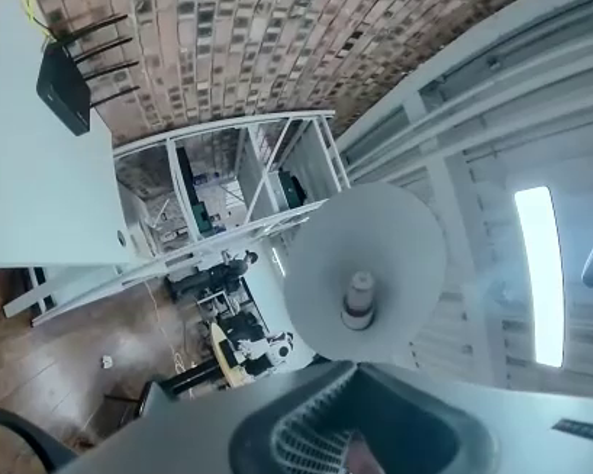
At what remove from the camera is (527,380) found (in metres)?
1.281

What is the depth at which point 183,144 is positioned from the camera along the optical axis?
4.458ft

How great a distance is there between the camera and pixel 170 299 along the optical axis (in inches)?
147.13

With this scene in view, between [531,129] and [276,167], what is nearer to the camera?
[531,129]

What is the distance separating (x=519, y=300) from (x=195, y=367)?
3.201m

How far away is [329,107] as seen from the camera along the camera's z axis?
1465mm

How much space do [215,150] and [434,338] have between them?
136.82 inches

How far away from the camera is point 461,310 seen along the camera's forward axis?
6.576ft

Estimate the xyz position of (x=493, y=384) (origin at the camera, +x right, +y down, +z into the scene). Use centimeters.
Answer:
(197.1, 160.0, 140.5)

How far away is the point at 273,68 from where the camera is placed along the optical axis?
94.5cm

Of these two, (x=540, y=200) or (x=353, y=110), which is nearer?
(x=540, y=200)

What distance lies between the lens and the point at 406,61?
39.96 inches

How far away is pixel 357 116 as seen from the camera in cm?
169.9

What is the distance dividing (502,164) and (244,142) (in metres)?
2.001

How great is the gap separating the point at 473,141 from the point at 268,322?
18.510 feet

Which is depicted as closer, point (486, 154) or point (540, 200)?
point (540, 200)

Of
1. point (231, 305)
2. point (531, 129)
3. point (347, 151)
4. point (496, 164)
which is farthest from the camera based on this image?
point (231, 305)

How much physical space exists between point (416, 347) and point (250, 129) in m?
3.795

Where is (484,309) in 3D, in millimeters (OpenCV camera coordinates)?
(1625, 651, 1404)

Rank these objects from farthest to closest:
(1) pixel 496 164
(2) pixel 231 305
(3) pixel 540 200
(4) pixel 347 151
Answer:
(2) pixel 231 305 → (4) pixel 347 151 → (1) pixel 496 164 → (3) pixel 540 200

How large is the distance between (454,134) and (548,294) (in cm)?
151.5

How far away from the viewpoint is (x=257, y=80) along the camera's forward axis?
1.000 metres

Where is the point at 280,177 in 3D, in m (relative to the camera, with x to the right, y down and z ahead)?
(-0.105, -0.367, 1.372)
